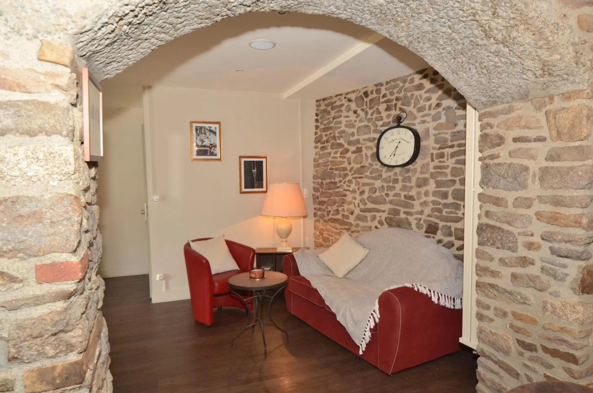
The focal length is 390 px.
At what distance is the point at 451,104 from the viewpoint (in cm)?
344

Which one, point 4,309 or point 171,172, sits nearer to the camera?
point 4,309

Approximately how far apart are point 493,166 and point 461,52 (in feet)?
2.29

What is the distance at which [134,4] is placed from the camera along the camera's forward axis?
4.01ft

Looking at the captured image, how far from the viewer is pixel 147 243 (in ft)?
19.0

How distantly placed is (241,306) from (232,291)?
59cm

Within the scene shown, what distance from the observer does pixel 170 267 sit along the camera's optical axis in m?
4.79

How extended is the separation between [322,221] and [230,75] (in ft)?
7.39

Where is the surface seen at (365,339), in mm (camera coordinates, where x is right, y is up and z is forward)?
(524, -1080, 2934)

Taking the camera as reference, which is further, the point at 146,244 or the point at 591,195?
the point at 146,244

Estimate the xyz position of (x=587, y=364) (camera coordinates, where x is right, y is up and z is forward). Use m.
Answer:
(1.51, -0.87, 2.01)

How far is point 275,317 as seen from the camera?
4140 mm

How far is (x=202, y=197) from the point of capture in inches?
193

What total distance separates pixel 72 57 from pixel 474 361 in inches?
130

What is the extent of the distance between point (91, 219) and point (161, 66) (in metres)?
2.67

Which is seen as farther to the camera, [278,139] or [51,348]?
[278,139]

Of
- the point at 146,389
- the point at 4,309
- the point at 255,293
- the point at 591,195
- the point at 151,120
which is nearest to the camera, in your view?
the point at 4,309

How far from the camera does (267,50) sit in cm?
335

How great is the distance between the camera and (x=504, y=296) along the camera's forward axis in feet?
7.47

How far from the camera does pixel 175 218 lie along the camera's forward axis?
4.78 m

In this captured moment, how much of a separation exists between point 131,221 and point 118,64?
15.9ft

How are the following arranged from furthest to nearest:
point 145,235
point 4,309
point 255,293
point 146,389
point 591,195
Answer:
point 145,235
point 255,293
point 146,389
point 591,195
point 4,309

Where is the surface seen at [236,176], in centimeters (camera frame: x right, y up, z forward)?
(-78, 25, 504)
